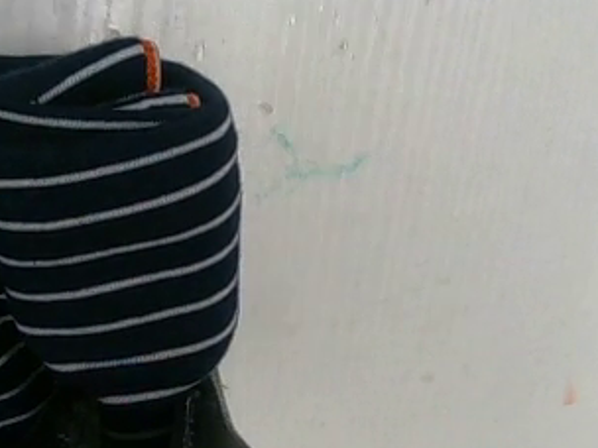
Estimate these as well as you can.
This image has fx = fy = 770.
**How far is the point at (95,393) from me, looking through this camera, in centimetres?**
11.7 cm

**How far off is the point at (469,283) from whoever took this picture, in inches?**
7.5 in

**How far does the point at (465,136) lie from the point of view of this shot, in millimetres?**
179 mm

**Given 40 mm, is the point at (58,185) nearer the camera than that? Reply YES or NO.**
NO

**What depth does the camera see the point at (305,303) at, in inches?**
6.6 in

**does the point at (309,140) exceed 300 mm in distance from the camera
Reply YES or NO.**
NO

